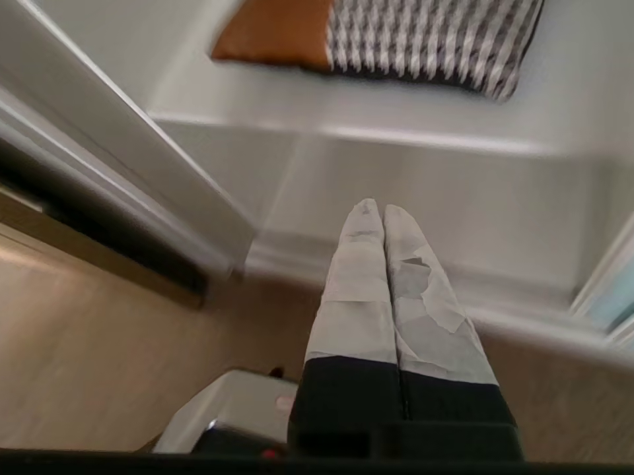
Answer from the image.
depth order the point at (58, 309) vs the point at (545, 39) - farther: the point at (58, 309)
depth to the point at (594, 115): 46.1 centimeters
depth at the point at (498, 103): 50.5 centimeters
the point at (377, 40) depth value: 48.3 centimeters
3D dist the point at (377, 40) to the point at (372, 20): 2.4 centimeters
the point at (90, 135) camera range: 67.7 centimeters
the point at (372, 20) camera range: 48.5 centimeters
